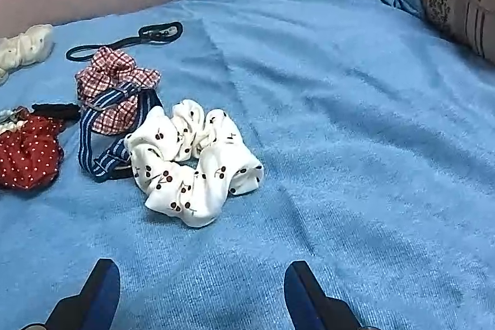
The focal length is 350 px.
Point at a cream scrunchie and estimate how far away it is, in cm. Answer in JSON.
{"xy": [193, 195], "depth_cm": 19.9}
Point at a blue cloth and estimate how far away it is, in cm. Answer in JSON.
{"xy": [432, 195], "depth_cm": 19.5}
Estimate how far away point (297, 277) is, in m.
0.107
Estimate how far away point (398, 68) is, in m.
0.311
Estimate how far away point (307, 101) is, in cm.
28.0
